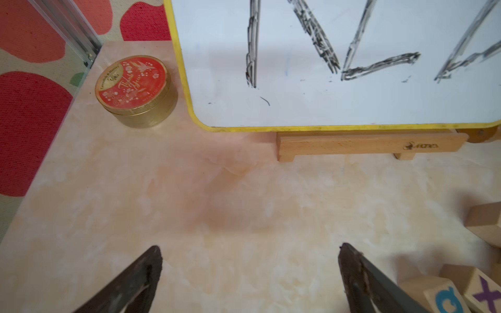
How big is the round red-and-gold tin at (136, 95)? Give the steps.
Physical size ~ 10.4 cm
Endpoints: (121, 59), (150, 126)
Size in pixels = sqrt((150 - 121)**2 + (126 - 59)**2) = 73 px
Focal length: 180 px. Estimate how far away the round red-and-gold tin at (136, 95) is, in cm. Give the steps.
Depth = focal length * physical size / size in pixels = 180 * 10.4 / 73 = 25.6 cm
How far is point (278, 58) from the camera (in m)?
0.153
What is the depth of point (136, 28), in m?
0.345
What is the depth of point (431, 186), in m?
0.217
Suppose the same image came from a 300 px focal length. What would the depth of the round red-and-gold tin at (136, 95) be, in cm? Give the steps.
Depth = focal length * physical size / size in pixels = 300 * 10.4 / 73 = 42.7 cm
